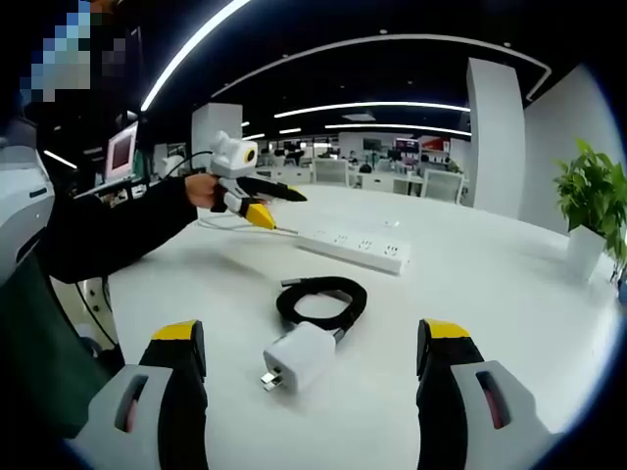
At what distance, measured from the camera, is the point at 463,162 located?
4.183 m

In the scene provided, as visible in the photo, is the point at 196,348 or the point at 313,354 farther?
the point at 313,354

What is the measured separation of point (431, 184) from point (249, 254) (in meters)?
1.967

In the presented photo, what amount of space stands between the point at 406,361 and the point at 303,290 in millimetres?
150

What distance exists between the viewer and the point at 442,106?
310.4 cm

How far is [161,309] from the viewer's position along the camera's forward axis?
20.4 cm

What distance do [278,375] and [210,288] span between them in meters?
0.187

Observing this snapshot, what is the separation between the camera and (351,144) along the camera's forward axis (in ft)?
16.658

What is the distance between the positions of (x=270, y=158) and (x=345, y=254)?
4494mm

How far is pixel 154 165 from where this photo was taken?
14.704ft

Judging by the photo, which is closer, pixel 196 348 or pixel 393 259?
pixel 196 348

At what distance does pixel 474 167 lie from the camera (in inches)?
83.36

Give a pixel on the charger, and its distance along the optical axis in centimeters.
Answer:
[298, 356], 13.1 centimeters

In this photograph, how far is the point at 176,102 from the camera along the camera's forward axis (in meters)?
3.499

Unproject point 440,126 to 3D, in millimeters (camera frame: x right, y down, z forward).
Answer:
(3296, -2797, 4028)

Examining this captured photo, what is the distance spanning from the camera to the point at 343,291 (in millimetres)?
256

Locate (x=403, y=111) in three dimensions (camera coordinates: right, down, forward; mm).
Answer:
(2340, -3197, 4244)

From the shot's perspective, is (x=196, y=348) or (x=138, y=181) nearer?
(x=196, y=348)
